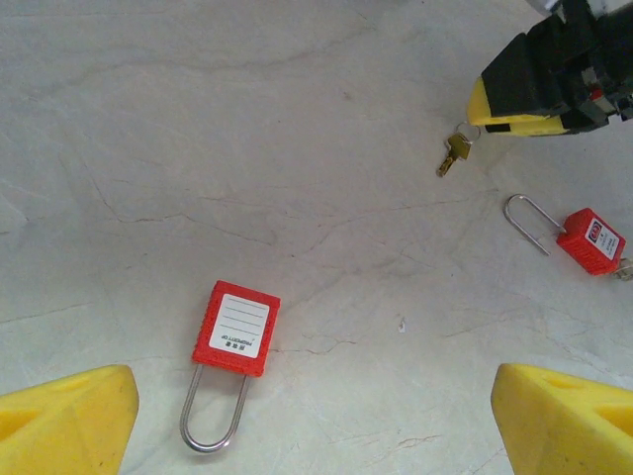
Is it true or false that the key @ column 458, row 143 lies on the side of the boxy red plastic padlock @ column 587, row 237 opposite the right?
true
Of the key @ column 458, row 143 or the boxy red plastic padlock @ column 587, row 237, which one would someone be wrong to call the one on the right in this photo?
the key
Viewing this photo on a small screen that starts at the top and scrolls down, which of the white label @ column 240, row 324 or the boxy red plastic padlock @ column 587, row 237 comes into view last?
the white label
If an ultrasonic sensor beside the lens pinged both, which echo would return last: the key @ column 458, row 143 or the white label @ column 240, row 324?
the key
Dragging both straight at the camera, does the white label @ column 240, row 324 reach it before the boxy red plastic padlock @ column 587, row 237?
yes
